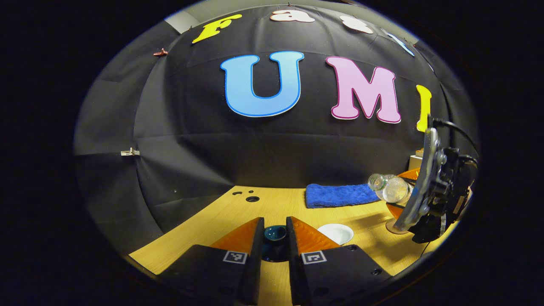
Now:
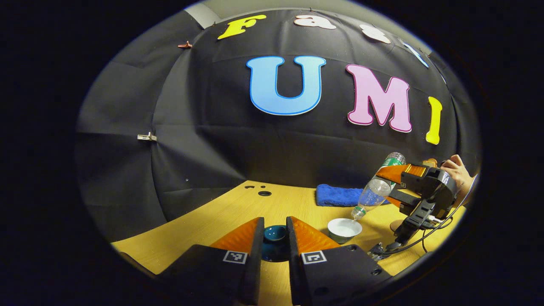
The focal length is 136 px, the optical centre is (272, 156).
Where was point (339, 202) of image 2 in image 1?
[330, 203]
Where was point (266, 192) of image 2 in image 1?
[254, 197]
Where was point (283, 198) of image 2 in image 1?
[272, 202]
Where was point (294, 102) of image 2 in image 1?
[273, 102]
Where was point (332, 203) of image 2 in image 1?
[323, 205]
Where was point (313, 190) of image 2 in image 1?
[303, 191]
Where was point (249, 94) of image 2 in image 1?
[225, 98]
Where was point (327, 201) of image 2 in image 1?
[317, 203]
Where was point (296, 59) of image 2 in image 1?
[272, 56]
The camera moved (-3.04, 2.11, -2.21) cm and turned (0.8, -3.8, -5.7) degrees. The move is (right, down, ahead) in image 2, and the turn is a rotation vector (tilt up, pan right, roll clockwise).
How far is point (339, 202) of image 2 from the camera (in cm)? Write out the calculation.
In image 1: (330, 203)
Lens distortion: too large to triangulate
Depth: about 40.9 cm
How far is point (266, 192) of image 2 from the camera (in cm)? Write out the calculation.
In image 1: (254, 197)
Lens distortion: too large to triangulate
Depth: about 55.3 cm
